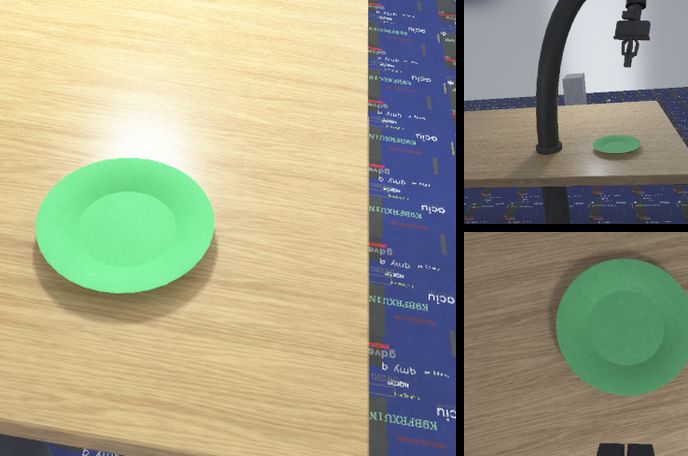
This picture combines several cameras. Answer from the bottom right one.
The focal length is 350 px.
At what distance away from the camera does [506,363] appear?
0.409 metres

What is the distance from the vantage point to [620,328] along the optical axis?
0.406 m

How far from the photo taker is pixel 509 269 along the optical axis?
0.429m

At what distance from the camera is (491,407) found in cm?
40.0

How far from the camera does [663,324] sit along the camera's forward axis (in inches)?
15.91

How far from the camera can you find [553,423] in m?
0.394

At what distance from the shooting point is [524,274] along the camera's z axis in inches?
16.81

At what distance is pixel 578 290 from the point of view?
407 millimetres

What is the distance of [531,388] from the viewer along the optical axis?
402mm
